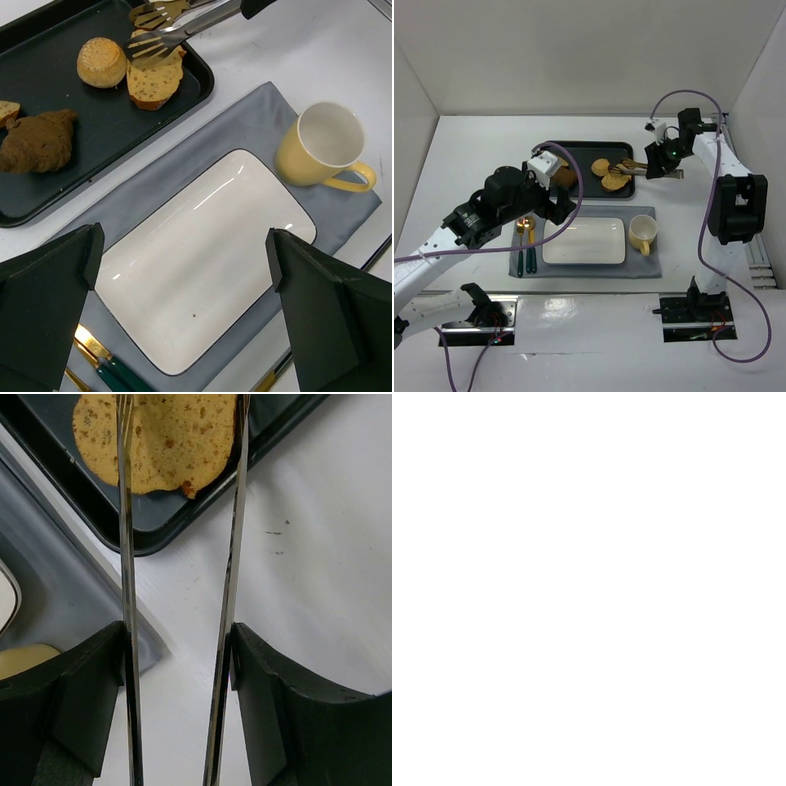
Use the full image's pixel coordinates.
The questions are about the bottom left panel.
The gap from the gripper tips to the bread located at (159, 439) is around 128 millimeters.
